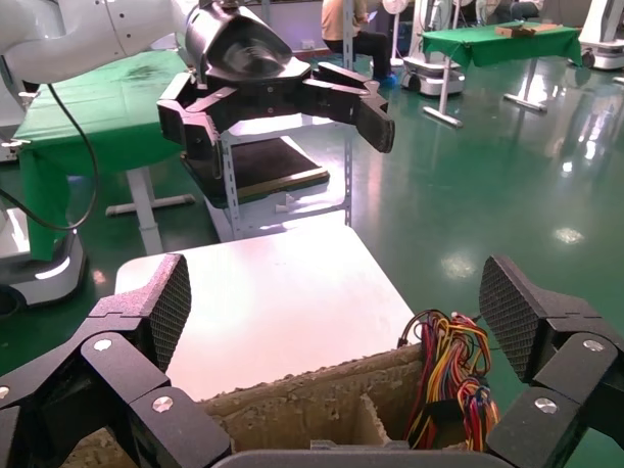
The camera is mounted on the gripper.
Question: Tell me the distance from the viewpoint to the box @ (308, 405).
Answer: About 42.8 centimeters.

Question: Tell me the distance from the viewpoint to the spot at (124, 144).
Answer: About 135.1 centimeters.

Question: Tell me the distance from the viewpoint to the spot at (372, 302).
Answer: About 93.4 centimeters.

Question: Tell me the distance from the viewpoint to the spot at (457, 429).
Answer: About 42.3 centimeters.

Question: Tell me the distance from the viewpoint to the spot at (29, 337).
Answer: About 180.8 centimeters.

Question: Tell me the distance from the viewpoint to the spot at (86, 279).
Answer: About 212.4 centimeters.

